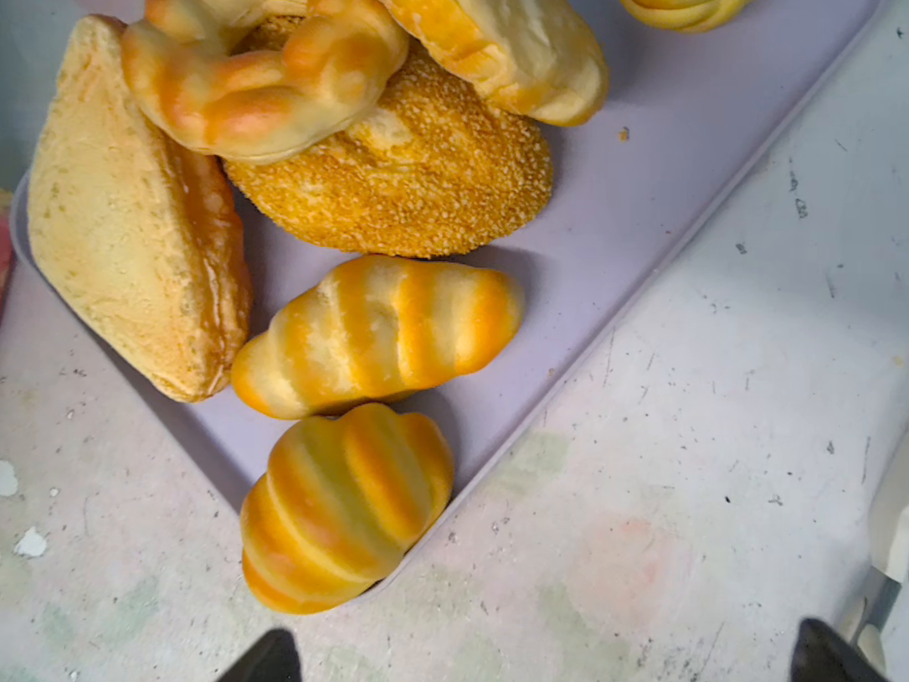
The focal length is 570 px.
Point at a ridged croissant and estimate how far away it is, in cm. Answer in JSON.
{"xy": [397, 326], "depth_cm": 23.5}
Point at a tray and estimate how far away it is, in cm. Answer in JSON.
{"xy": [709, 92], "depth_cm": 26.8}
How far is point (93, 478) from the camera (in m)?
0.280
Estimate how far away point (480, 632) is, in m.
0.252
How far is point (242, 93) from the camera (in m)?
0.193
